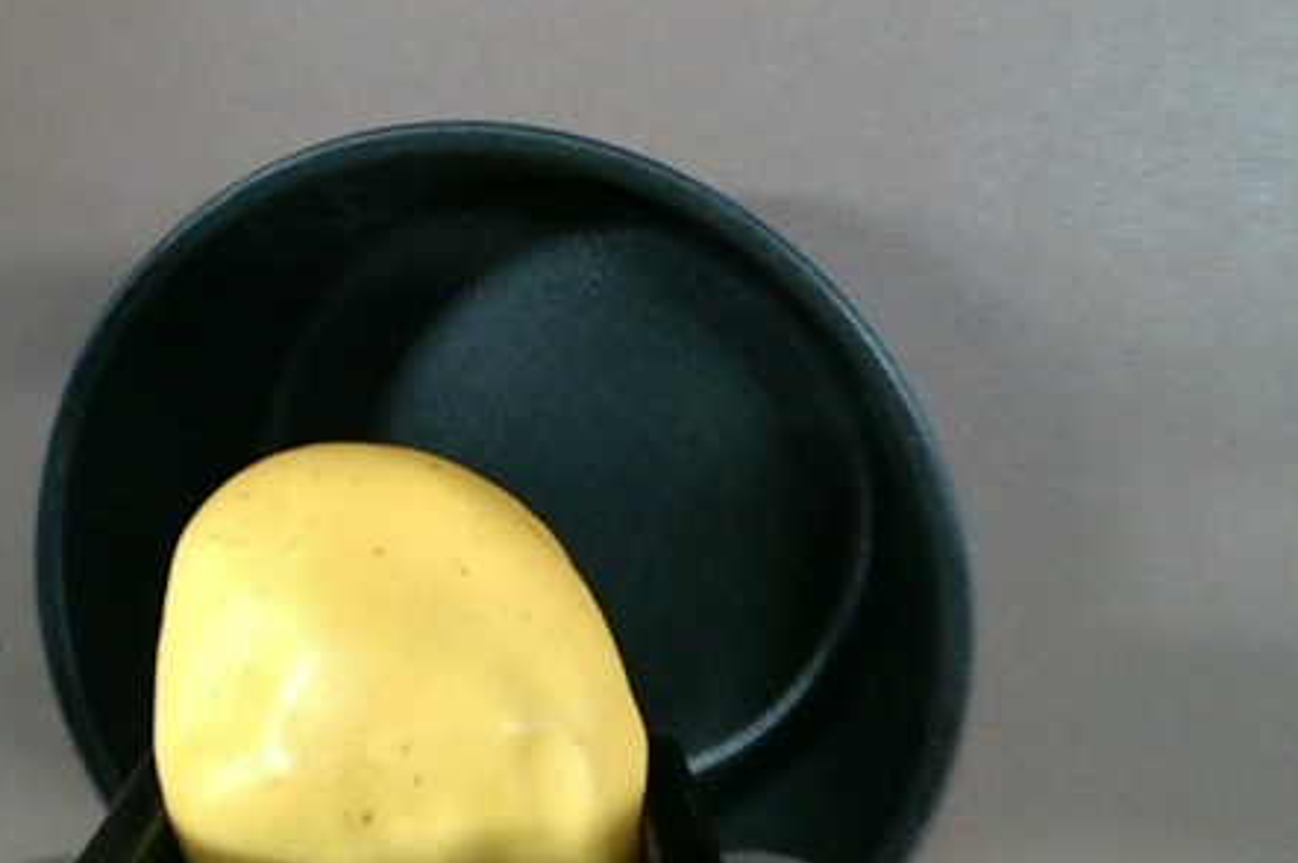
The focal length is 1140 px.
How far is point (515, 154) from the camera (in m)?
0.182
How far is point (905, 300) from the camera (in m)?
0.253
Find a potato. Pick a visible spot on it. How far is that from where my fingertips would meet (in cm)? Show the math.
Where the fingertips would meet: pixel (417, 788), depth ≈ 16.4 cm
Potato: pixel (403, 744), depth ≈ 12.5 cm
Forward = object depth - fingertip depth = 12.5 - 16.4 = -3.9 cm
Right of the fingertips ≈ 0.1 cm
Down from the fingertips ≈ -1.9 cm
Distance = √(forward² + right² + down²) = √((-3.9)² + 0.1² + (-1.9)²) = 4.3 cm
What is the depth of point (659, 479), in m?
0.269
